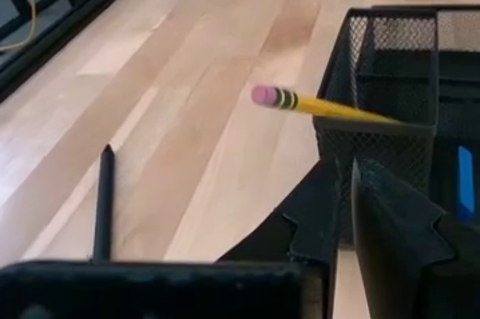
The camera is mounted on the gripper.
Operator: Euclidean distance, fingertips → the small blue block? (in meters) Just the number.
Robot: 0.163
Operator: Euclidean distance, fingertips → the pencil? (in meters) Just the number.
Robot: 0.067
